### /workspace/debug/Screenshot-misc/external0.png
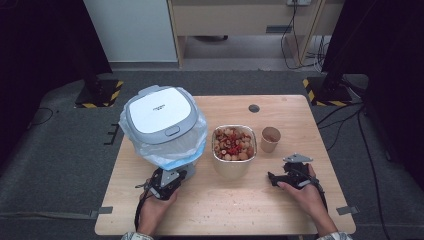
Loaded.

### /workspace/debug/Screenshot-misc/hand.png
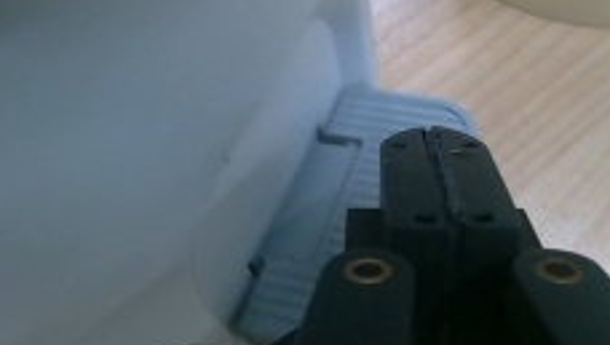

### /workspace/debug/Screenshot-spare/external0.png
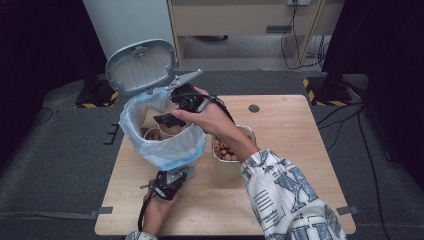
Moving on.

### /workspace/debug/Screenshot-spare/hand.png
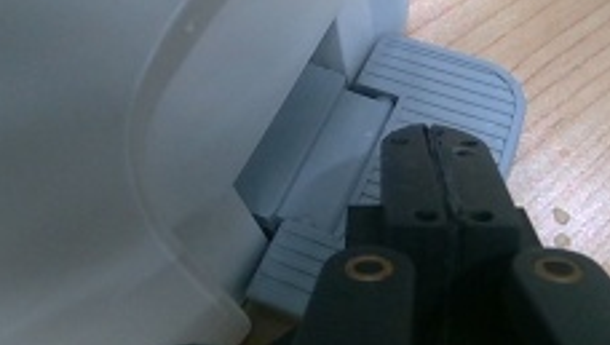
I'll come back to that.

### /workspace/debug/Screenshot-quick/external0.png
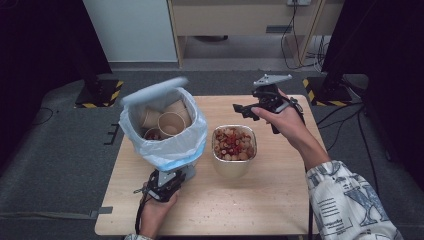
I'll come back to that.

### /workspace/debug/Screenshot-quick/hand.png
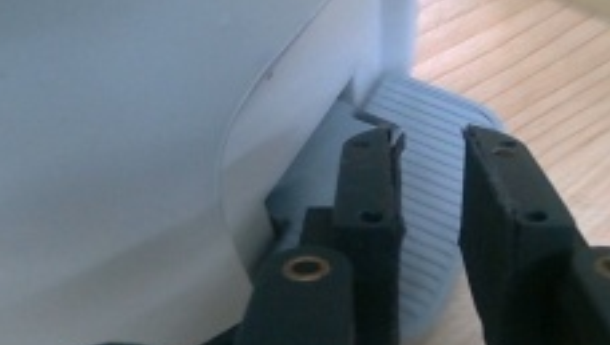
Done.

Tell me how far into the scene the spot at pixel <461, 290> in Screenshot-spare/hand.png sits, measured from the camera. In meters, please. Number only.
0.076

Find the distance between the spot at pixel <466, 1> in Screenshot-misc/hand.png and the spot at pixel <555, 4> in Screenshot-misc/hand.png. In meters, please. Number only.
0.033

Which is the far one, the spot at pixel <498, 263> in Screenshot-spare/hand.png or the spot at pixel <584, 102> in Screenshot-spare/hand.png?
spot at pixel <584, 102> in Screenshot-spare/hand.png

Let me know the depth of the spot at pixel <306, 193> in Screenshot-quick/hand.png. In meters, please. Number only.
0.122

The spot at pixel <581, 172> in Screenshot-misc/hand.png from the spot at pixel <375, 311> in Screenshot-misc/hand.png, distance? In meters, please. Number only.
0.119

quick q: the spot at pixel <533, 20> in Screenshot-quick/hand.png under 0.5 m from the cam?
Yep.

